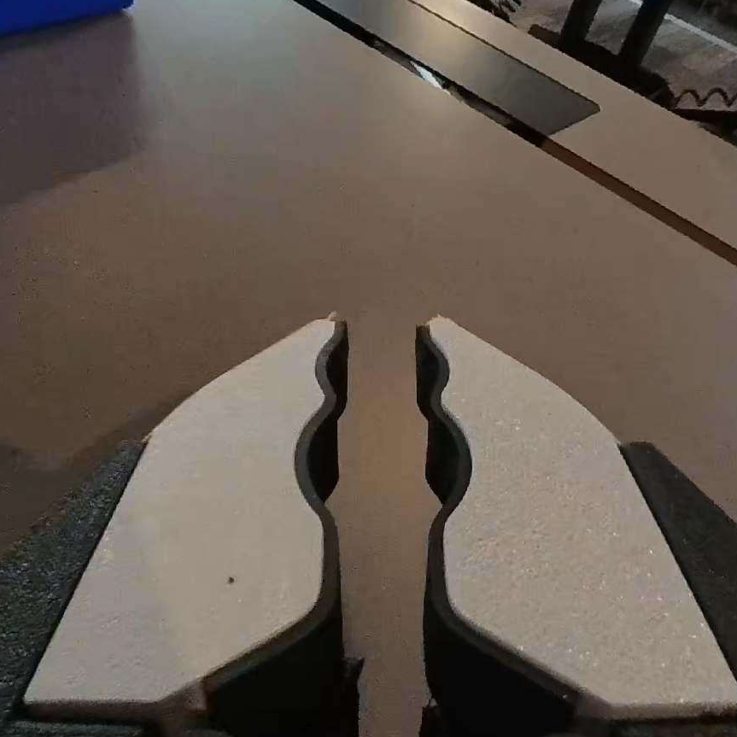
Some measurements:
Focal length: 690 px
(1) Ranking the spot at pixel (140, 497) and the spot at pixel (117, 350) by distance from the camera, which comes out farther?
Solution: spot at pixel (117, 350)
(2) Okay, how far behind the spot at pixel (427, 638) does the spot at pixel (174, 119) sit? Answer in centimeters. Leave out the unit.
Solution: 30.0
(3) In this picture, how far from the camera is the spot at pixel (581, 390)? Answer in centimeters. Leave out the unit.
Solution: 30.2
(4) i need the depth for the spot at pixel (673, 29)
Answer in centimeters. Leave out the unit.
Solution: 337.1
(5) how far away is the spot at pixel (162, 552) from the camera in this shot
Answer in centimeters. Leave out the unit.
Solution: 7.7
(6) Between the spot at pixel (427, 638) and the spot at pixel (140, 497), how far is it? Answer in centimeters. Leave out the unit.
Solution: 3.9
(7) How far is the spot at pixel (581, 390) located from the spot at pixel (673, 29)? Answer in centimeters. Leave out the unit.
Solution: 376.1
